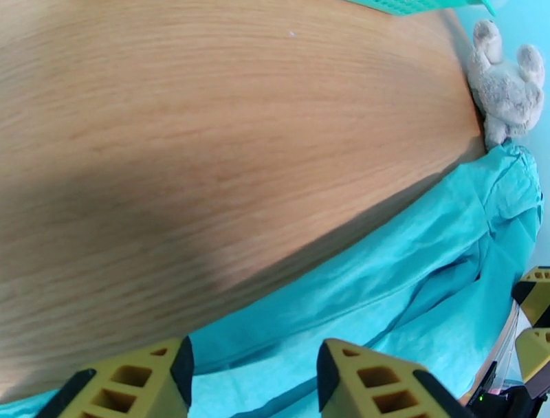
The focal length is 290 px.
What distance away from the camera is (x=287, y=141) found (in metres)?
0.14

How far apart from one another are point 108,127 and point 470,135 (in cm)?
34.6

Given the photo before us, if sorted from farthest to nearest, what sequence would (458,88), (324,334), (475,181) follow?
(458,88)
(475,181)
(324,334)

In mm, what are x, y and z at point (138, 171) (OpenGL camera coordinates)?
(-47, 16, -108)

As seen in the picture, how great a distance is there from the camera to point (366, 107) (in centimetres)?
16.7

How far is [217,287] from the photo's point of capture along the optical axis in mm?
118

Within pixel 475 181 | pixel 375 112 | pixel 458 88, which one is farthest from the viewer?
pixel 458 88

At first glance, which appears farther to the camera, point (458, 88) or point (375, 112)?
point (458, 88)

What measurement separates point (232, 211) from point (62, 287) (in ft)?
0.26

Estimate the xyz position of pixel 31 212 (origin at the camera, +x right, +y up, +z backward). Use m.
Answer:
(-0.089, 0.000, -0.087)

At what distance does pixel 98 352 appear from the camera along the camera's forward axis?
0.09 meters

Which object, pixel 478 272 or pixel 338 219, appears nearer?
pixel 338 219

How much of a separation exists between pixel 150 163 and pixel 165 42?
61mm

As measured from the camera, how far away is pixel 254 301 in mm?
125

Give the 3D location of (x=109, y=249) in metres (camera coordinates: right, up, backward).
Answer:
(-0.057, -0.015, -0.100)

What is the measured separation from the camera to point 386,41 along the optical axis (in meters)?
0.19

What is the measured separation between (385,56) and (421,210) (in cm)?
12.3

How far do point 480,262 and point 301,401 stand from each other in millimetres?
187

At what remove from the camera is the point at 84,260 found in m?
0.10

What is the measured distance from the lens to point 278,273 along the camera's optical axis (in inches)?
5.16

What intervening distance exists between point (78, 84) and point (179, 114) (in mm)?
49

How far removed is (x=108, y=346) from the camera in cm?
9.6

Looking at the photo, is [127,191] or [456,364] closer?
[127,191]
